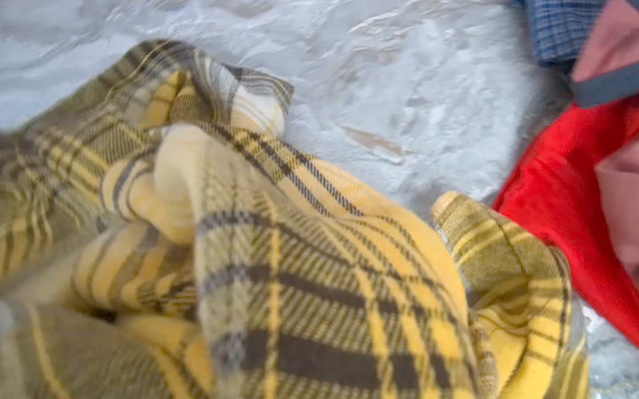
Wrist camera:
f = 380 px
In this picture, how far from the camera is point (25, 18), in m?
0.364 meters

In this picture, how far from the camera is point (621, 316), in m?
0.186 meters

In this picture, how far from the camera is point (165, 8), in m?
0.339 meters

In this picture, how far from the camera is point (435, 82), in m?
0.267 meters

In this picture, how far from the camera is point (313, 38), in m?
0.301 meters

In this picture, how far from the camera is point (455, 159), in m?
0.245 meters

